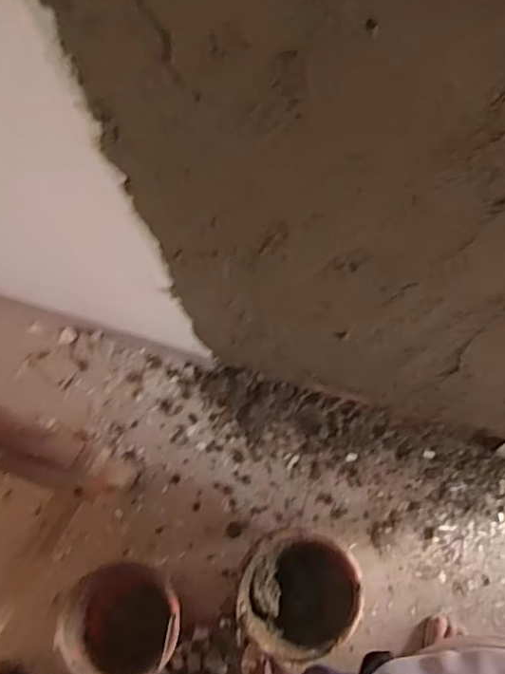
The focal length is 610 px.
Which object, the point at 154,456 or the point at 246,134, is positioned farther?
the point at 154,456

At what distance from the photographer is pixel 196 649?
4.170ft

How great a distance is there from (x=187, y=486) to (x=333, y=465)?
0.35m

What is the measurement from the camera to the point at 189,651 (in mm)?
1269

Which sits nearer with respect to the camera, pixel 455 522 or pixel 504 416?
pixel 504 416

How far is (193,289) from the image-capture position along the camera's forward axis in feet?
3.77

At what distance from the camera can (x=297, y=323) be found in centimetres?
113.1

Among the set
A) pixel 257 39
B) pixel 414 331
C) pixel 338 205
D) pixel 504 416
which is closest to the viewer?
pixel 257 39

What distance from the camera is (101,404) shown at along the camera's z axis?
1562 millimetres

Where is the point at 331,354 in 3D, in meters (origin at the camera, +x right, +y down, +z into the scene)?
(0.162, 0.037, 1.228)

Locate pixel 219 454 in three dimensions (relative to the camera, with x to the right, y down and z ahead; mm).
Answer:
(-79, 286, 1468)

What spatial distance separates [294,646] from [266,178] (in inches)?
35.10

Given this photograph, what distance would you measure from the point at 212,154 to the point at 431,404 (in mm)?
725

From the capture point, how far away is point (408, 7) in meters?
0.51

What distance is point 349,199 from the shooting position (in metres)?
0.76

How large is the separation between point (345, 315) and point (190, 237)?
301 millimetres

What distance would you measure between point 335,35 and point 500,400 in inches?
30.87

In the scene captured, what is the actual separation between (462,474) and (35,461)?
935mm

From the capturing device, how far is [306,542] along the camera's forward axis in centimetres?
123.6

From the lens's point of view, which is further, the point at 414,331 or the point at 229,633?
the point at 229,633

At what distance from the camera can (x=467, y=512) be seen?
1349mm

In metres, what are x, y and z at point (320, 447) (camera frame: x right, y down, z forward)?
(0.163, 0.266, 1.436)

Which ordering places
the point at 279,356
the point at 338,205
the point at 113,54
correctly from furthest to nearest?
the point at 279,356, the point at 338,205, the point at 113,54
